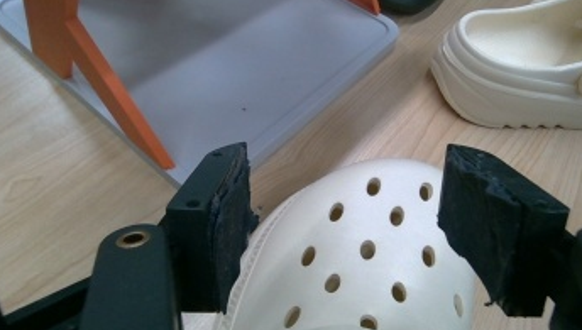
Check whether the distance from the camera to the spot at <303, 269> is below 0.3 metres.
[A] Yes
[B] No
A
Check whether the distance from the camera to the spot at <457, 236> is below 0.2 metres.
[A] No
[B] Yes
B
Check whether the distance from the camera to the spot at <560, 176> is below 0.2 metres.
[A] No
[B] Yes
A
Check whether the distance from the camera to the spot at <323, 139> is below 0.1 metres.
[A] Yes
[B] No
B
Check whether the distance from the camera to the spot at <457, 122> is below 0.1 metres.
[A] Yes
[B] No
B
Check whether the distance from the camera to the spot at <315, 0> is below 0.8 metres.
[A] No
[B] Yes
B
